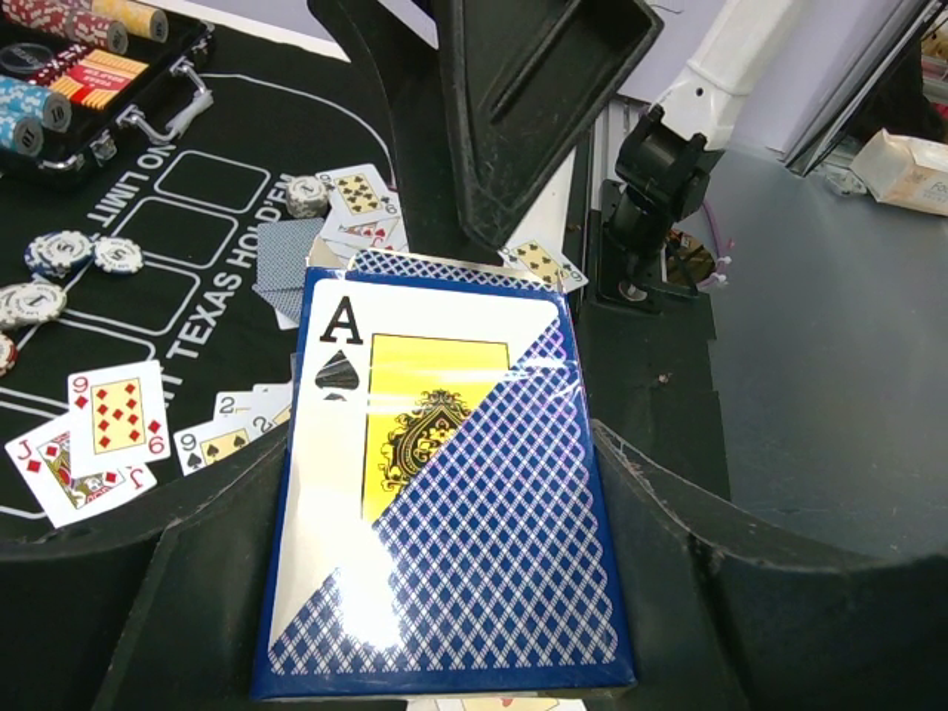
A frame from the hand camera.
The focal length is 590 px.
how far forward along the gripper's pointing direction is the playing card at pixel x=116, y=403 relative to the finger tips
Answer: 16 centimeters along the approach axis.
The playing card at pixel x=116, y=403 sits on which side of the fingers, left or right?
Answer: That's left.
